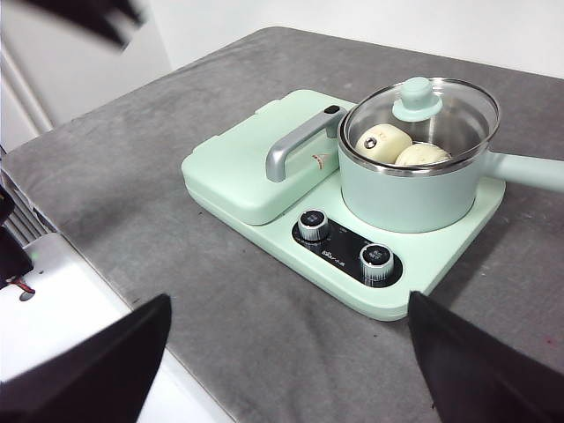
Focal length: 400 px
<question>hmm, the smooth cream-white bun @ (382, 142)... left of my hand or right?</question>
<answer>Hmm, right.</answer>
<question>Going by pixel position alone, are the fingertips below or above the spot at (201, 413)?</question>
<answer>The fingertips appear above the spot at (201, 413) in the photo.</answer>
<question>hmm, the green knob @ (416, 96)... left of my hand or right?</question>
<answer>Hmm, right.</answer>
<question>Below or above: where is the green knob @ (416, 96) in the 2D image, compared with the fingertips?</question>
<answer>In the 2D image, the green knob @ (416, 96) is above the fingertips.</answer>
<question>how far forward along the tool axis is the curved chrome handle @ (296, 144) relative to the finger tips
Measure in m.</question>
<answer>Estimated 0.362 m.</answer>
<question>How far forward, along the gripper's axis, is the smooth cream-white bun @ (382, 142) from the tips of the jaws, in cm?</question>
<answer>33.6 cm or so.</answer>
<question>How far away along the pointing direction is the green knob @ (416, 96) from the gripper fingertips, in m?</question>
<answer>About 0.293 m along the axis.</answer>
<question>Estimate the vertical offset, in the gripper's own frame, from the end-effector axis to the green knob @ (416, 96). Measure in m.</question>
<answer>It's 0.035 m up.</answer>
